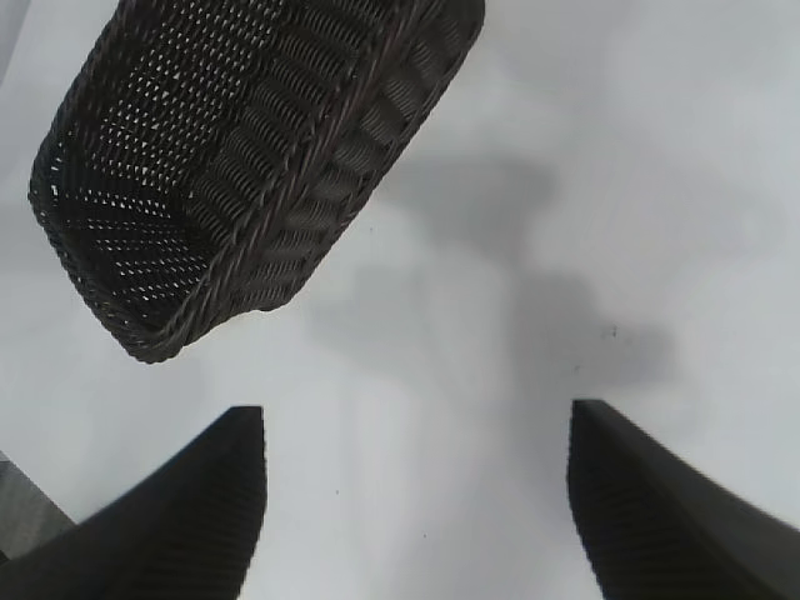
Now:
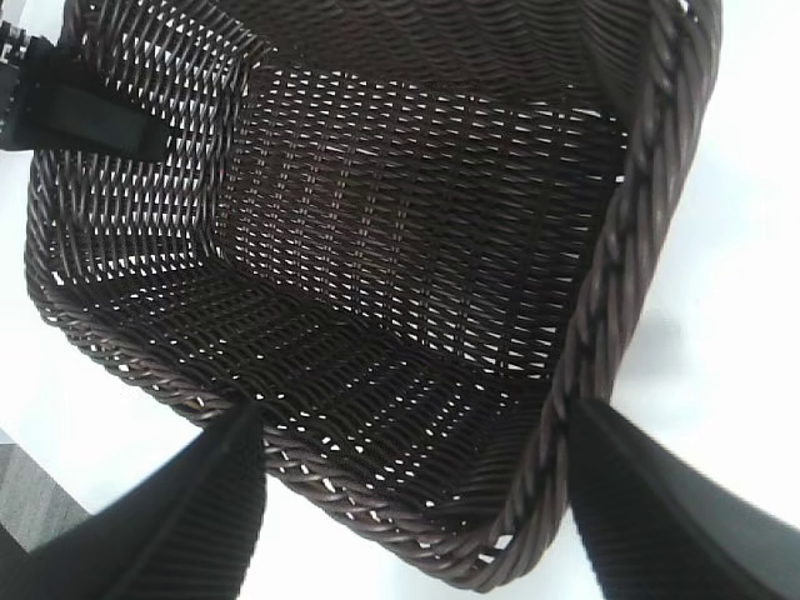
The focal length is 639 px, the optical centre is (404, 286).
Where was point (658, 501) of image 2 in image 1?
on the gripper
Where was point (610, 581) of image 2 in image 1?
on the gripper
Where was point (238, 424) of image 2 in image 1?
on the gripper
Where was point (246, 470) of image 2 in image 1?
on the gripper
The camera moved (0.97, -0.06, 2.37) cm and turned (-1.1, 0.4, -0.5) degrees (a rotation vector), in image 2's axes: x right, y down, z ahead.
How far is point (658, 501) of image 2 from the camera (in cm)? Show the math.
Same point in image 1: it moves with the camera, so can't triangulate
Depth ~ 8.4 cm
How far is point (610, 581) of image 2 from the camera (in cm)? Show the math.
Same point in image 1: it moves with the camera, so can't triangulate
Depth ~ 10.3 cm
